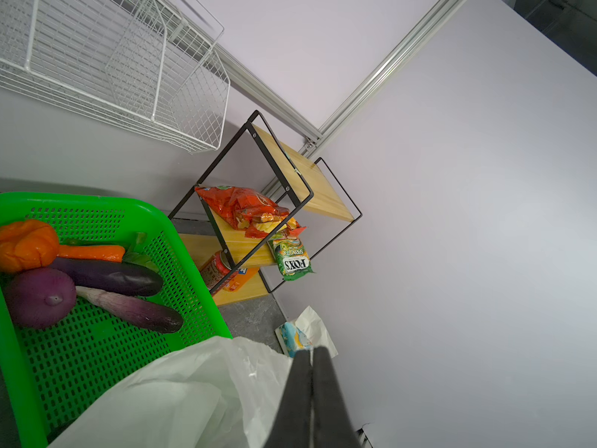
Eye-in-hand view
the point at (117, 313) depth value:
42.8 cm
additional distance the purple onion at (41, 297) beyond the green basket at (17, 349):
6.4 cm
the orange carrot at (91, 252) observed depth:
44.1 cm
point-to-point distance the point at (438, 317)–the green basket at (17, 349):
76.7 cm
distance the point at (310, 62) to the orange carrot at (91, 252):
56.8 cm
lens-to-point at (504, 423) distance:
57.6 cm
